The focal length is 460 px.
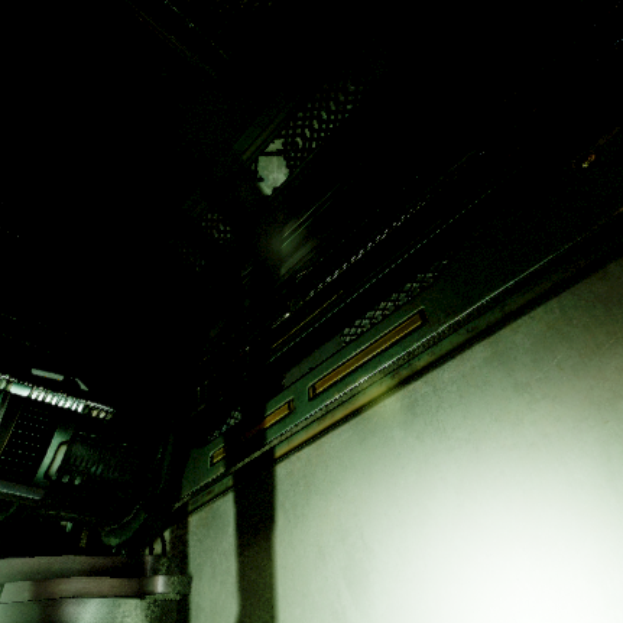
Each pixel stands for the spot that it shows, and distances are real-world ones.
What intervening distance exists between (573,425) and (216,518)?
1707mm

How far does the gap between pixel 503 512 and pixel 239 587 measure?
48.1 inches

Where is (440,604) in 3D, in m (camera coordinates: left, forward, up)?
(-0.37, 1.27, -0.85)

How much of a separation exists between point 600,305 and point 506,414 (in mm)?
419

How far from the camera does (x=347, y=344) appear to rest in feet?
6.57

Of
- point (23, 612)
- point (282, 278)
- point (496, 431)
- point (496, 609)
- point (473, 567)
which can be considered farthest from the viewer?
point (282, 278)

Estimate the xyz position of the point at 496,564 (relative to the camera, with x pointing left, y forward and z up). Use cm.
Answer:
(-51, 120, -69)

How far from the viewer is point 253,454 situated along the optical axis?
218cm

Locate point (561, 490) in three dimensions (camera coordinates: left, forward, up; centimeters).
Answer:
(-67, 116, -48)

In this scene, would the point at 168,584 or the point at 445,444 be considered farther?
the point at 168,584

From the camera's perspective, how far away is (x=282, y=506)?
6.32 feet

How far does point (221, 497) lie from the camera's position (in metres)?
2.27

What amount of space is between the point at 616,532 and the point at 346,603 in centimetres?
89

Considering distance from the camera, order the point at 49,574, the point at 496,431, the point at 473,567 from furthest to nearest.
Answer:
the point at 49,574, the point at 496,431, the point at 473,567

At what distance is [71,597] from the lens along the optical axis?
1.94 metres

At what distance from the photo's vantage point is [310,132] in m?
2.87

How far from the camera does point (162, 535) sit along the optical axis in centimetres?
249

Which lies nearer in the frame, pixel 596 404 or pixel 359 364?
pixel 596 404

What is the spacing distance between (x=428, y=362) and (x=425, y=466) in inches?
15.0

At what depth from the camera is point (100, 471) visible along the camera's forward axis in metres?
2.36

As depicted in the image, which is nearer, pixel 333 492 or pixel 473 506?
pixel 473 506

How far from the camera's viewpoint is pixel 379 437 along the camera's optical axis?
1702 millimetres

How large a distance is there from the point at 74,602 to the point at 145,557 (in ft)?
1.13
